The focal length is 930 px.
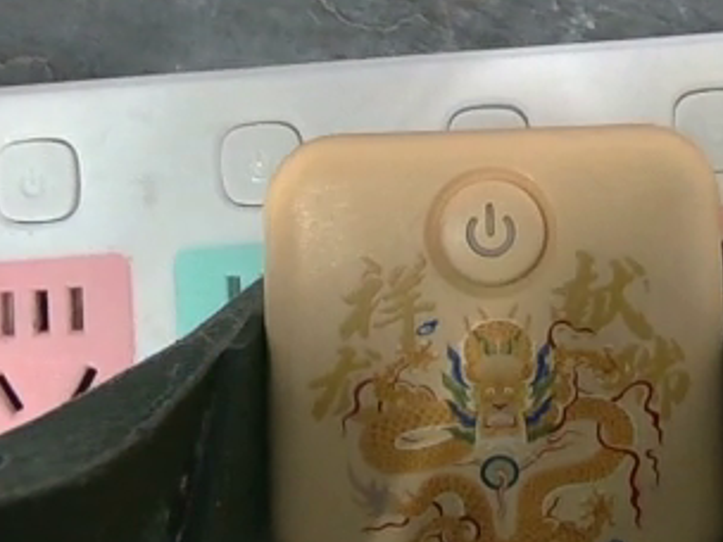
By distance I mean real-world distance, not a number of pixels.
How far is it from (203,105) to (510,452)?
10.3cm

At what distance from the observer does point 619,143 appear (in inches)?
4.17

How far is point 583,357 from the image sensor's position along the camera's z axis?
10.5cm

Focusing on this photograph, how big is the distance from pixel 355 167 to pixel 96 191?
0.288ft

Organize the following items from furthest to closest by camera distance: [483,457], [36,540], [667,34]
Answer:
1. [667,34]
2. [483,457]
3. [36,540]

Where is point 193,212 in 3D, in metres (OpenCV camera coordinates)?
(-0.031, -0.011, 0.181)

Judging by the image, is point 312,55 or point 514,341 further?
point 312,55

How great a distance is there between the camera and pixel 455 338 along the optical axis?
10.8cm

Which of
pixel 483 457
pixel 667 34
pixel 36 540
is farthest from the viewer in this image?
pixel 667 34

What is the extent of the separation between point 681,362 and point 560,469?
1.8cm

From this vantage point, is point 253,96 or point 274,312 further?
point 253,96

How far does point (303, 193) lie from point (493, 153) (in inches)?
0.90

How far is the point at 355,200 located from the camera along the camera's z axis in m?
0.110

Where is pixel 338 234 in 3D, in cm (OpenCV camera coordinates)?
(-0.2, -0.4, 11.1)

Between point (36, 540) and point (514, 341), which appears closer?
point (36, 540)

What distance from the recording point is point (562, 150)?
0.107 metres

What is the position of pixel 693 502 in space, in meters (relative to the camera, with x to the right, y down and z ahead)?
(0.037, 0.026, 0.103)

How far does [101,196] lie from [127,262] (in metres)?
0.014

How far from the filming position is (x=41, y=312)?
7.28 inches

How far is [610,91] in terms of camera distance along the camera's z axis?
164 millimetres

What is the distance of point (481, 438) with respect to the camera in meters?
0.106

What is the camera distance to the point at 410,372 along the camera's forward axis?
10.8 cm

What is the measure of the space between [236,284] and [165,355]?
0.220 ft
